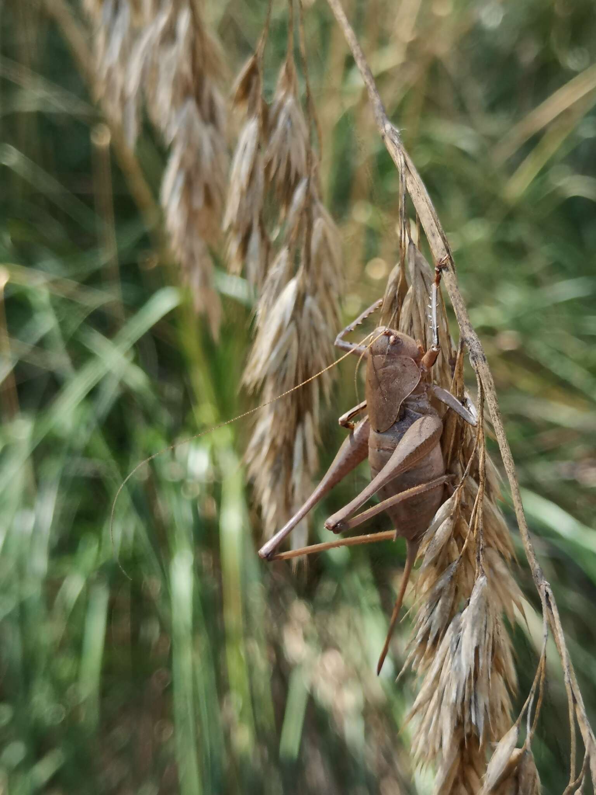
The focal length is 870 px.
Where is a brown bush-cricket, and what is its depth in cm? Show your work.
Pixel: (389, 444)
Opposite edges: (376, 670), (437, 269)
Apparent span = sqrt((437 - 376)^2 + (670 - 269)^2) = 406 px
Actual span: about 3.3 cm
Depth = focal length * actual span / apparent span = 870 * 3.3 / 406 = 7.1 cm
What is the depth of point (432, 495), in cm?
7.0
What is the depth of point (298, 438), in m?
0.09
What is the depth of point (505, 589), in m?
0.07
